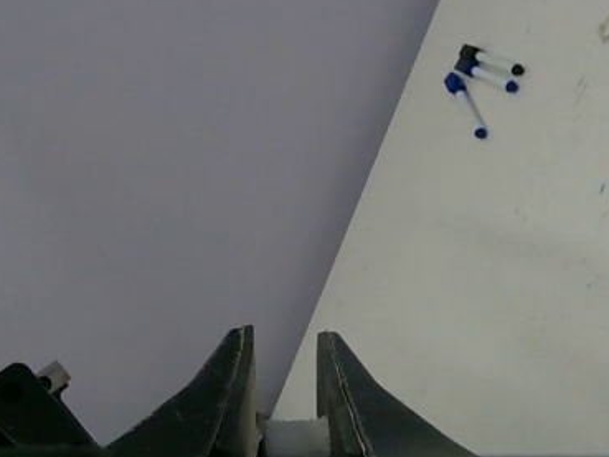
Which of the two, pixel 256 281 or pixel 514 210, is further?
pixel 256 281

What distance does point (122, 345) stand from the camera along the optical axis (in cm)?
73.7

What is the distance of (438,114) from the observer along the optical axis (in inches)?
25.24

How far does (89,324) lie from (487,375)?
1.516 ft

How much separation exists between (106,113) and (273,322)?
30.8 cm

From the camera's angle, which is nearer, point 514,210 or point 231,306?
point 514,210

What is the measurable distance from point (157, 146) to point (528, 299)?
441mm

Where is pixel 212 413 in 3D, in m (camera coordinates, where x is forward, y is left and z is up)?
(0.095, 0.014, -0.027)

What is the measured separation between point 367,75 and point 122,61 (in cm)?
27.8

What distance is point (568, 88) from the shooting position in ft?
1.546

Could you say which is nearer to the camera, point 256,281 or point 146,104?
point 146,104

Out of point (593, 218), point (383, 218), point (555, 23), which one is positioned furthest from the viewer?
point (383, 218)

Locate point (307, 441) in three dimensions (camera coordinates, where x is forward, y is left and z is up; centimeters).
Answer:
(11.0, -0.1, -3.6)

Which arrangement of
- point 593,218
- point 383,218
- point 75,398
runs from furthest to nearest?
point 75,398, point 383,218, point 593,218

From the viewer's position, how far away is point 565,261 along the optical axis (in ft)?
1.347

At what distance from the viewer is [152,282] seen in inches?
28.94

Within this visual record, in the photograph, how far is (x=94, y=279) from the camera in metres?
0.715

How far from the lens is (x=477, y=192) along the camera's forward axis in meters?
0.530

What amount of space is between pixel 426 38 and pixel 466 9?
6.9 centimetres

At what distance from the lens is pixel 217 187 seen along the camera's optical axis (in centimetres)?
73.9

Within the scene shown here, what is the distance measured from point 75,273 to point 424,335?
397 mm

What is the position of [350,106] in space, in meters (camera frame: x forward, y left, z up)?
(0.770, -0.054, 0.144)

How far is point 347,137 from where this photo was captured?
0.775m
